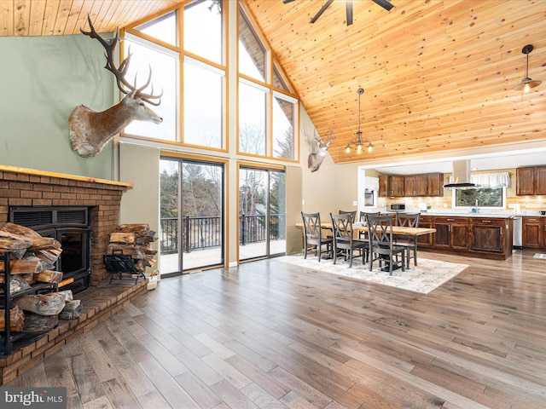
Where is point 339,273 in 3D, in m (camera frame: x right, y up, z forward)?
(1.13, -1.18, 4.74)

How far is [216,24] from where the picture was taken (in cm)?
538

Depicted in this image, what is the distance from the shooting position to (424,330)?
263 centimetres

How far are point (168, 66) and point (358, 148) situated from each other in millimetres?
3765

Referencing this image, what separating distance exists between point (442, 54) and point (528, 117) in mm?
1922

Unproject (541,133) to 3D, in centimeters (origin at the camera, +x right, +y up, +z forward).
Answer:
(480, 128, 502)

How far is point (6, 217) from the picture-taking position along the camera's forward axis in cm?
228

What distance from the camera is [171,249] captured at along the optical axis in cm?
478

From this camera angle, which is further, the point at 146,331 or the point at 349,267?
the point at 349,267

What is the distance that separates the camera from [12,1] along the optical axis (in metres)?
2.32

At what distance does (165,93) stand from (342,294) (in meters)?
4.18

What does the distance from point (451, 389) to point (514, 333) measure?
4.30ft

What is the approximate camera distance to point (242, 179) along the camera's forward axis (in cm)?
579

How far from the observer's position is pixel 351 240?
5207 mm

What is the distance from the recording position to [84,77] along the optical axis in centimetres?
351

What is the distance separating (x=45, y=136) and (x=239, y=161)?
3081 mm

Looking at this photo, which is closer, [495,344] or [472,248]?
[495,344]

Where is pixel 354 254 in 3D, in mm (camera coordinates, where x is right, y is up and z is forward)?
(1893, -1160, 6520)

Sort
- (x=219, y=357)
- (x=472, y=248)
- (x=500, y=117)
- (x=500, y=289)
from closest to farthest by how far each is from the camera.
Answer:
(x=219, y=357) < (x=500, y=289) < (x=500, y=117) < (x=472, y=248)

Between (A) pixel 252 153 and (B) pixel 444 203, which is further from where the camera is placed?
(B) pixel 444 203

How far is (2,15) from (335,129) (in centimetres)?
604

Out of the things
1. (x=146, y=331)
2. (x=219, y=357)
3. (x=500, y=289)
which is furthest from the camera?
(x=500, y=289)

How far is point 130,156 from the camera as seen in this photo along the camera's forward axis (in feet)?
13.4
